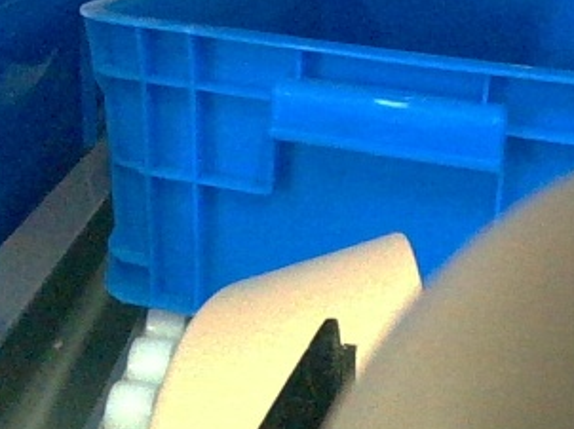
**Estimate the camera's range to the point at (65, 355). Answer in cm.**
42.6 cm

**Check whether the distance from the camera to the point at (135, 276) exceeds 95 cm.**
no

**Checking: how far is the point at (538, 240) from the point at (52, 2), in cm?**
48.9 cm

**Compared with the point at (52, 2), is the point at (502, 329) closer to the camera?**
yes

